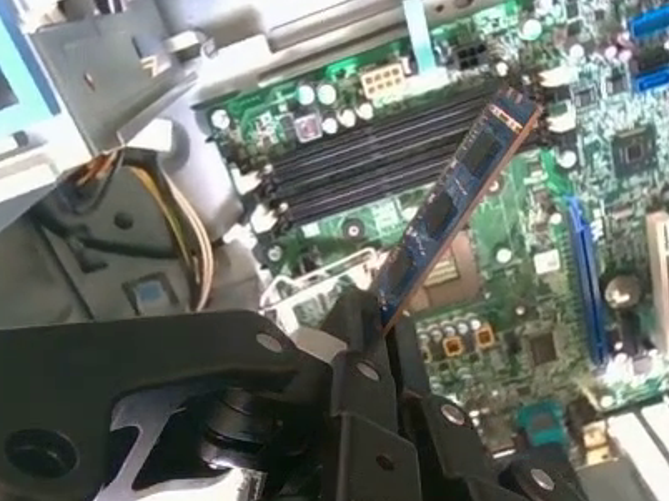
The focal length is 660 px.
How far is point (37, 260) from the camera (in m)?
0.347
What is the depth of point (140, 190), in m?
0.337
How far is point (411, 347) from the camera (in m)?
0.142
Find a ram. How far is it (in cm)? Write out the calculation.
Location: (460, 198)
Edges: (378, 298), (524, 96)
Size in the image = √((524 - 378)² + (298 - 96)²) = 249 px
Physical size ≈ 5.3 cm
Distance from the camera = focal length · physical size / size in the image = 660 · 5.3 / 249 = 14.0 cm
